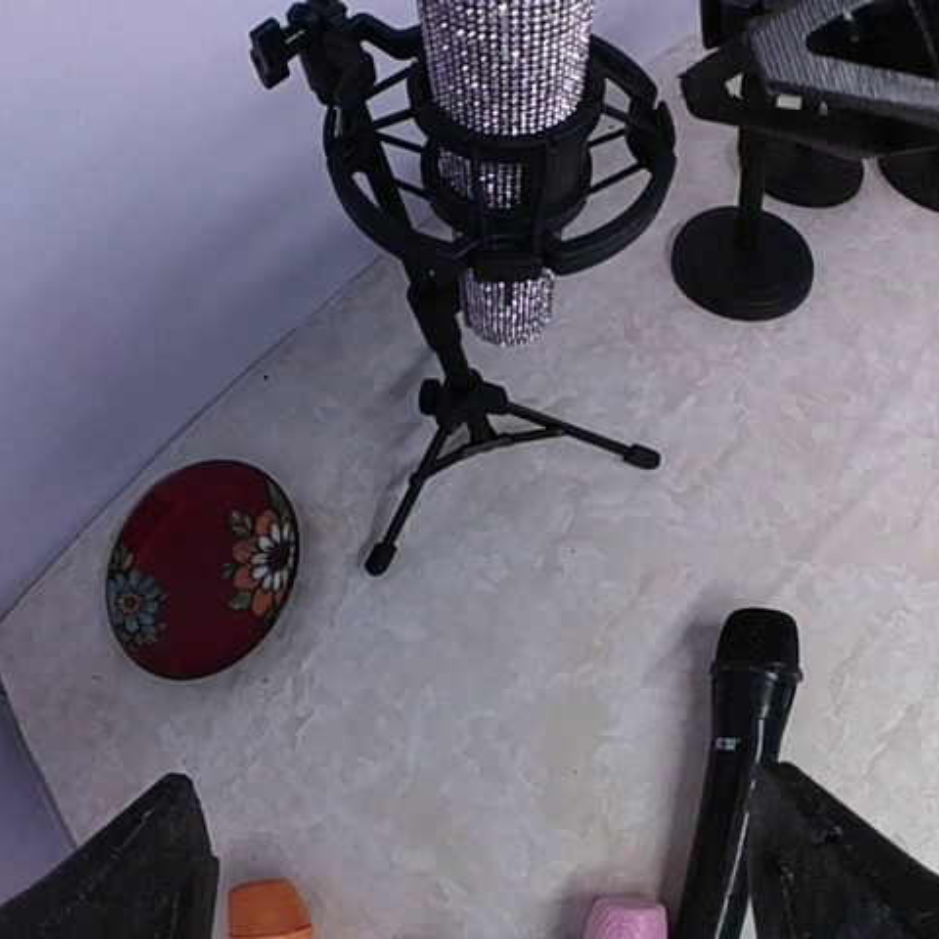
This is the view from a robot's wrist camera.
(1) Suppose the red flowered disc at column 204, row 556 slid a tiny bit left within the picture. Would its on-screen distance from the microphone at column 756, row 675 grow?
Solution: yes
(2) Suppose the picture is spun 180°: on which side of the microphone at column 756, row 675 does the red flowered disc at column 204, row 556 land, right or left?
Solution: right
